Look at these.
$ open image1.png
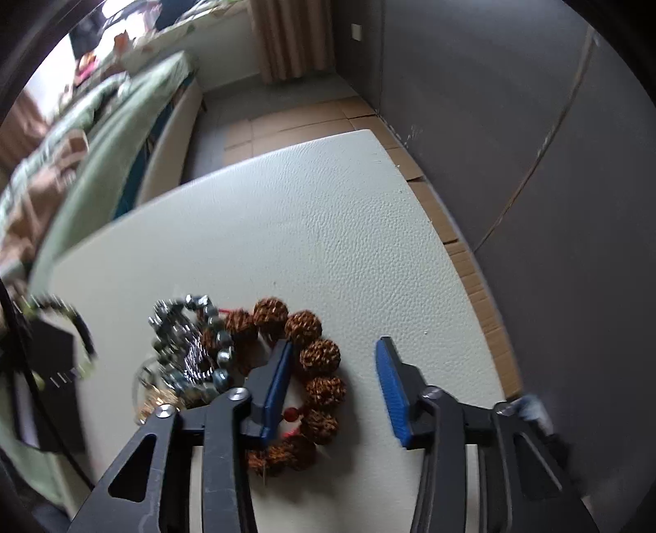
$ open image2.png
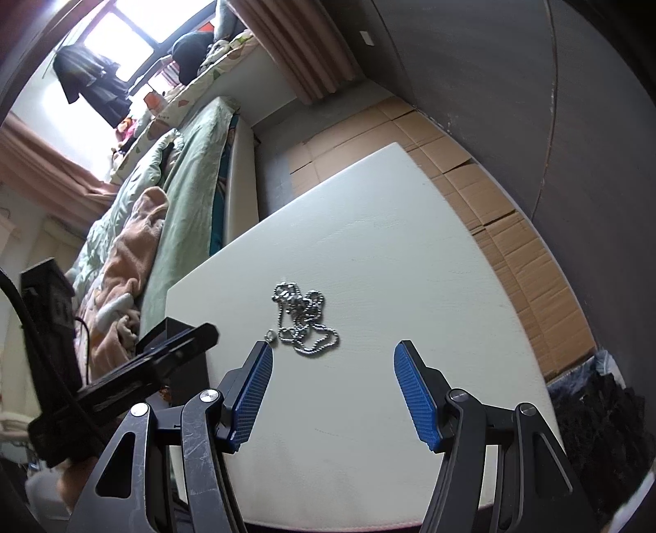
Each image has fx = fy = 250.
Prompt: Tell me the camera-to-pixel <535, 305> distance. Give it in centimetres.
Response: 47.6 cm or so.

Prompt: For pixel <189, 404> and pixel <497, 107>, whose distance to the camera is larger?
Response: Probably pixel <497, 107>.

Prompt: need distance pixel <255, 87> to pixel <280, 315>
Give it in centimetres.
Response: Roughly 165.0 cm in a straight line.

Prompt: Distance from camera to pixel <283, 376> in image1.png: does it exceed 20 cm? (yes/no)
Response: no

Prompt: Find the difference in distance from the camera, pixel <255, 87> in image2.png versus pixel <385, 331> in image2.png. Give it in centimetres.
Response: Estimated 100.4 cm.

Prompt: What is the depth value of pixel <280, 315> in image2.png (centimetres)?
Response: 25.2 cm or so.

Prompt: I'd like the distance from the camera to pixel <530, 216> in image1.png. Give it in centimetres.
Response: I'd say 37.8 cm.

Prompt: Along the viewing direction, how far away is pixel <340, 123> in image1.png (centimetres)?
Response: Maybe 92.0 cm.

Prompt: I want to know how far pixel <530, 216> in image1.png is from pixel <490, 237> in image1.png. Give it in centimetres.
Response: My estimate is 15.5 cm.

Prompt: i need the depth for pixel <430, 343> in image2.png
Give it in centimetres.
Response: 17.4 cm or so.

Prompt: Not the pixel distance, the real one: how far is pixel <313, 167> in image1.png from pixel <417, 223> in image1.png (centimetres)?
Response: About 9.2 cm apart.

